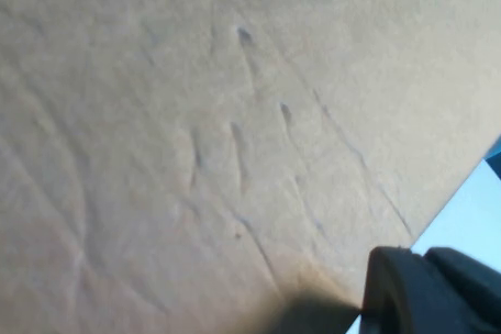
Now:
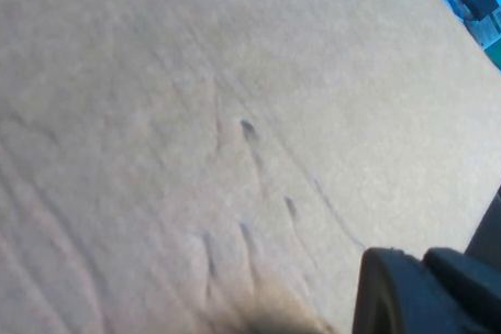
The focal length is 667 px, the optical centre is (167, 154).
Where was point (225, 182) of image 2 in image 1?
[217, 85]
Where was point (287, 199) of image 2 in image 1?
[282, 104]
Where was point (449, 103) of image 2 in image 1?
[469, 27]
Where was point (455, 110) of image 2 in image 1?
[475, 34]
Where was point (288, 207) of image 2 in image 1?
[283, 111]
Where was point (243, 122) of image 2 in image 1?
[240, 30]
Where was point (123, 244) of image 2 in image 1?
[107, 130]
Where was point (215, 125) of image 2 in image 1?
[210, 32]
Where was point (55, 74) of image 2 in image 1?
out of view
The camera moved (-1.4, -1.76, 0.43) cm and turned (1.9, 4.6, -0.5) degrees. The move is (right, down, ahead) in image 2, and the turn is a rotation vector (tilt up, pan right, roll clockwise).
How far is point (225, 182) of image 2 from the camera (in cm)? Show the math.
In image 1: (217, 85)
Lens distortion: small
With the camera's turn undone = (217, 85) rotated by (-1.9, -4.6, 0.5) degrees = (164, 108)
Disparity in y = 108 − 182 = -74 px
Pixels from centre = 108 − 154 = -46 px
Depth = (focal length × move down − pixels from centre × move ahead) / disparity = (667 × (-1.76) − (-46) × 0.43) / (-74) = (-1173.92 − (-19.78)) / (-74) = -1154.14 / (-74) = 15.6 cm
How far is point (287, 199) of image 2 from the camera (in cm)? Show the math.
In image 1: (282, 104)
Lens distortion: small
With the camera's turn undone = (282, 104) rotated by (-1.9, -4.6, 0.5) degrees = (228, 127)
Disparity in y = 127 − 199 = -72 px
Pixels from centre = 127 − 154 = -27 px
Depth = (focal length × move down − pixels from centre × move ahead) / disparity = (667 × (-1.76) − (-27) × 0.43) / (-72) = (-1173.92 − (-11.61)) / (-72) = -1162.31 / (-72) = 16.1 cm
